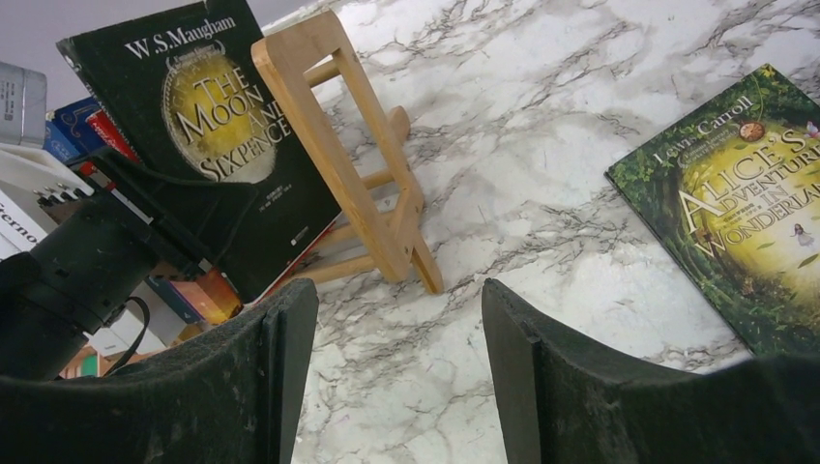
Question: Which way along the image's horizontal axis does the black book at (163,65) need to go to meet the cover at (718,183)? Reply with left or right.
Answer: right

Question: The black book is the goal: which vertical direction on screen gets the cover at (718,183) there?
Answer: up

Question: Does a forward move of 3.9 in take the gripper's fingertips past the cover at (718,183)? (Y/N)
Answer: N

